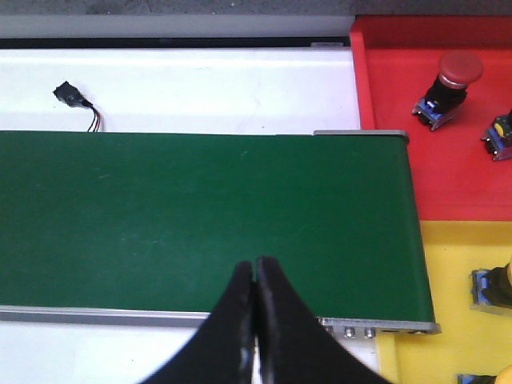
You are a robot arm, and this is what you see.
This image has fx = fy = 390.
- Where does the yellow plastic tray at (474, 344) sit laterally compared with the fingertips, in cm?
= right by 16.7
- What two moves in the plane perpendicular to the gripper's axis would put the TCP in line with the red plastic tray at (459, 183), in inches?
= right by 7.5 / down by 2.3
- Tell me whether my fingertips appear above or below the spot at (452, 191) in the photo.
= below
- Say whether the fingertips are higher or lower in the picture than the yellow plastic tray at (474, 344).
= higher
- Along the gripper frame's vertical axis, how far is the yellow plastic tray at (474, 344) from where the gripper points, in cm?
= down by 15.2
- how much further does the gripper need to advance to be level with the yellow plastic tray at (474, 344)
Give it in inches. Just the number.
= 5.5
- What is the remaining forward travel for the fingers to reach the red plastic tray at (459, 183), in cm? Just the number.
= 24.3
